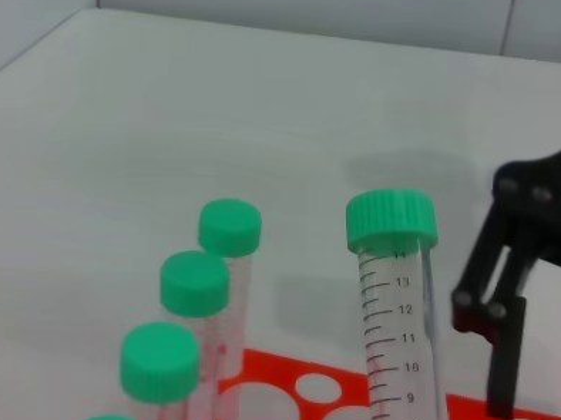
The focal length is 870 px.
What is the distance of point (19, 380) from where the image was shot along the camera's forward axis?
37.0 cm

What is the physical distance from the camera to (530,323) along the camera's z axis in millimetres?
446

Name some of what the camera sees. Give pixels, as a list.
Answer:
- tube (397,311)

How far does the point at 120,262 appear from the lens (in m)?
0.45

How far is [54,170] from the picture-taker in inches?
20.76

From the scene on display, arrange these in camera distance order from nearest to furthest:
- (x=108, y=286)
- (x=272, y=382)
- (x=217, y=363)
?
(x=217, y=363), (x=272, y=382), (x=108, y=286)

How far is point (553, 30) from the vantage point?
0.77m

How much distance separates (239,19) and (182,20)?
5.3cm

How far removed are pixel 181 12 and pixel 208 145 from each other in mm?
267

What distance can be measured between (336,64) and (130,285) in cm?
35.5

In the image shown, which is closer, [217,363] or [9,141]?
[217,363]

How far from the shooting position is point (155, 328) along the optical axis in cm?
23.0

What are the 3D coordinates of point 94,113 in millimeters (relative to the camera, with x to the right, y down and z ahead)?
(-131, -68, 602)

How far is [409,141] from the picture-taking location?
0.61 m

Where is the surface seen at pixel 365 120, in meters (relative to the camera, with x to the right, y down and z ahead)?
(0.061, -0.065, 0.635)

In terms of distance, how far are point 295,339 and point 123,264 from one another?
0.333 feet

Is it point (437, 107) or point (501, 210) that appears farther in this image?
point (437, 107)

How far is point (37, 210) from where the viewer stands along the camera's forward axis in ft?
1.59
